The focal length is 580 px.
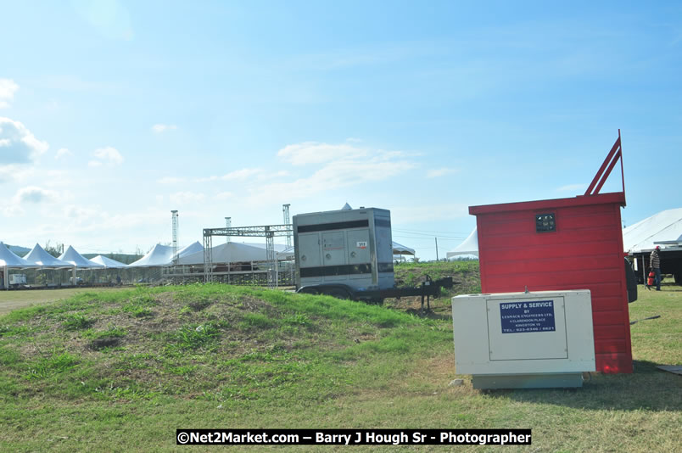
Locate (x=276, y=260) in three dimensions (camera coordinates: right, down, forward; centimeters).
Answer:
(-338, 177, 3034)

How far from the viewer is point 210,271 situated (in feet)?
99.1

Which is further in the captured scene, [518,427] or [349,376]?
[349,376]

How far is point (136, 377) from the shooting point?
8016mm

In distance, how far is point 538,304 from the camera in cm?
673

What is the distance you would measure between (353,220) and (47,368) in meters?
10.4

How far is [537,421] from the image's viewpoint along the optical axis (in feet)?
18.2

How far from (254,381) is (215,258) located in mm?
39960

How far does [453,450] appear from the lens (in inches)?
196

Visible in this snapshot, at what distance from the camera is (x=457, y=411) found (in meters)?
6.11

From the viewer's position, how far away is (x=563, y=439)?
5008mm

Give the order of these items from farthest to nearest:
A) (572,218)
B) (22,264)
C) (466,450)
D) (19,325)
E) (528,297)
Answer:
(22,264), (19,325), (572,218), (528,297), (466,450)

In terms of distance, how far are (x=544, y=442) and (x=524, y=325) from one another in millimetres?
1963

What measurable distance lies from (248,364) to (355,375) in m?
1.68

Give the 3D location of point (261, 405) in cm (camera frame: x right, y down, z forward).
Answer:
(-94, 214, 686)

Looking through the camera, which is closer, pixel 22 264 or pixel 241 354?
pixel 241 354

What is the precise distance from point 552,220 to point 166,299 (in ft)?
25.7

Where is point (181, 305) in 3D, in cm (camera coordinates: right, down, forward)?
(-317, 158, 1148)

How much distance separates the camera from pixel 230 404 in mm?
6953

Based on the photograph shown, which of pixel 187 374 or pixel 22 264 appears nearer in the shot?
pixel 187 374

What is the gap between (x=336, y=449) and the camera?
5250 mm

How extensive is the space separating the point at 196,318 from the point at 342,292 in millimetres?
7110

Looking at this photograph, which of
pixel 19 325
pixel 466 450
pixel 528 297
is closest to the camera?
pixel 466 450
